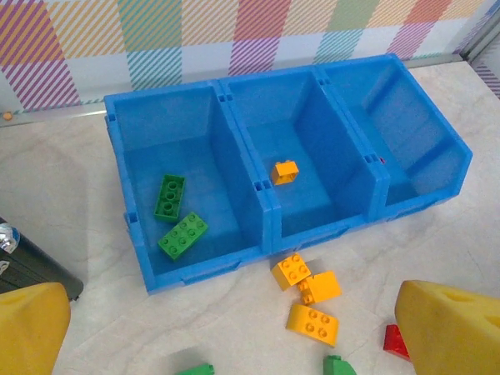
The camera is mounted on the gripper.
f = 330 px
**is the orange brick seen at (283,172) right of the gripper?
A: Yes
B: No**
A

**When the orange brick seen at (283,172) is moved to the black case seen at (0,254), is the motion up or down in the image?
A: down
B: up**
A

**Which horizontal direction does the orange brick seen at (283,172) take toward the black case seen at (0,254) in this image, right or left?
A: left
B: right**
A

**From the camera's point of view, does the orange brick seen at (283,172) need to move closer or farther to get to the black case seen at (0,254)?
A: farther
B: closer**
B

